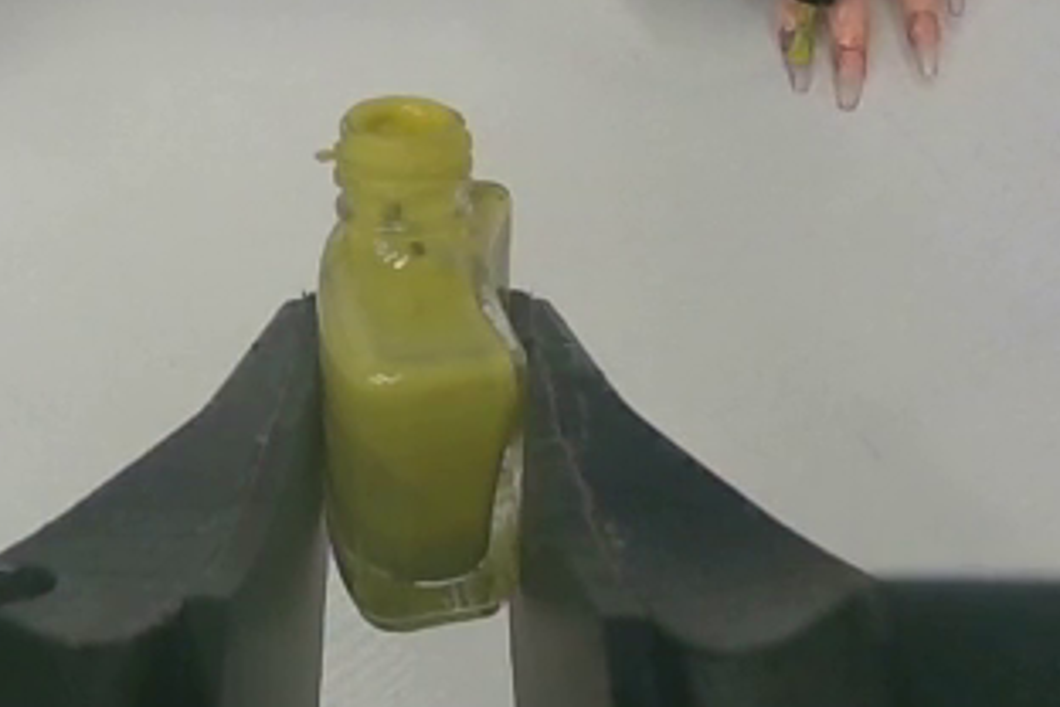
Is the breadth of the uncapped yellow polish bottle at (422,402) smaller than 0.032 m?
Yes

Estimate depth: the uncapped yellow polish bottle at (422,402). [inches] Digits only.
4.4

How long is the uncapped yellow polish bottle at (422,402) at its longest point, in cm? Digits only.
4.9

